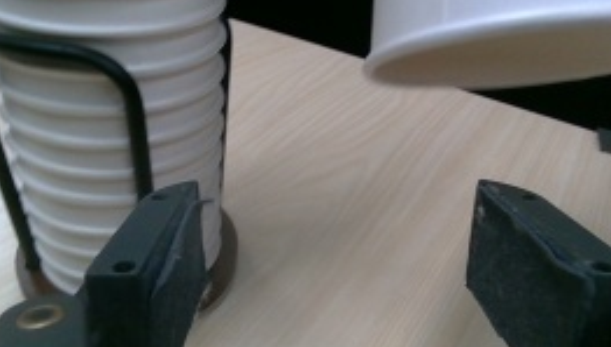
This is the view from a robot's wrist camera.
From the camera's point of view, is the point at <542, 192> or the point at <418, 257> farther away? Return JSON.
Answer:
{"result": "point at <542, 192>"}
From the camera's point of view, is the point at <469, 196> or the point at <507, 217> farther away? Return JSON.
Answer:
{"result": "point at <469, 196>"}
From the camera's point of view, is the point at <411, 289> or the point at <29, 268> farther away? Return JSON.
Answer:
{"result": "point at <411, 289>"}
Is the point at <362, 329> in excess of 10 cm from the lens? Return JSON.
Answer:
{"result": true}
The point at <469, 196> from the point at <507, 217>, distance? (Unit: cm) No need to be exact. Return JSON.
Answer:
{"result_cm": 26}
Please compute the straight-line distance between the point at <362, 329> and the point at <411, 289>. (Unit: cm) No need to be exact. Return JSON.
Answer:
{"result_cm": 4}
